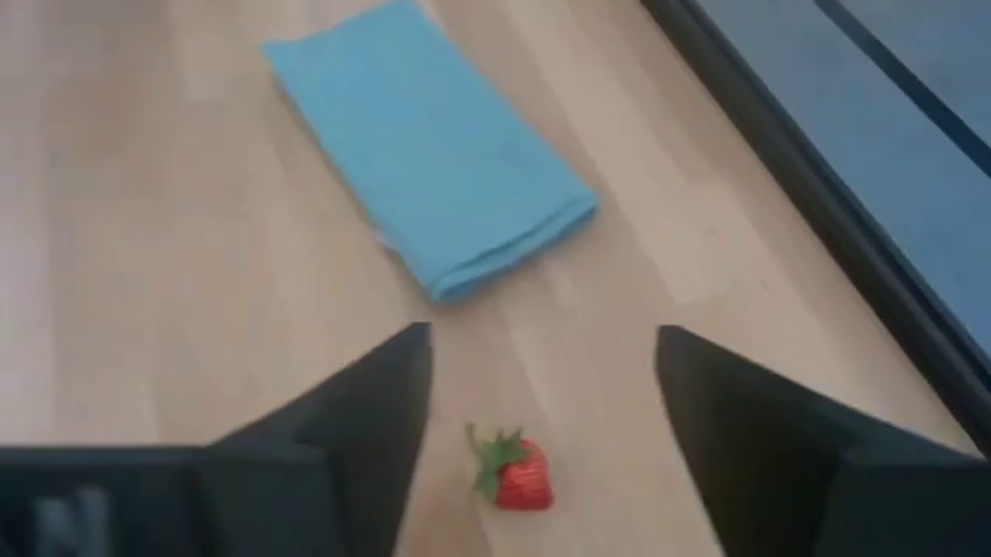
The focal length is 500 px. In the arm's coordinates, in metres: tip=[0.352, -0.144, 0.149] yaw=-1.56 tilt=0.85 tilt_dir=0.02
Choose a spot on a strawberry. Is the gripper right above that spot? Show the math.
Strawberry: at (516, 474)
Spot straight below the gripper: (520, 452)
Gap right in the picture ~ -0.002 m
Gap up in the picture ~ -0.010 m
Picture right, in the arm's axes = (cos(yaw), sin(yaw)) = (cos(-1.56), sin(-1.56)) = (0.011, -1.000)
Picture up, in the arm's axes = (-sin(yaw), cos(yaw)) = (1.000, 0.011)
Move = gap right * picture right + gap up * picture up = -0.002 * (0.011, -1.000) + (-0.010) * (1.000, 0.011) = (-0.010, 0.002) m
New position = tip + move = (0.352, -0.144) + (-0.010, 0.002) = (0.342, -0.142) m
Distance to move = sqrt((-0.010)**2 + 0.002**2) = 0.010 m
Lined up (within 0.02 m)? 0.010 < 0.02, so yes
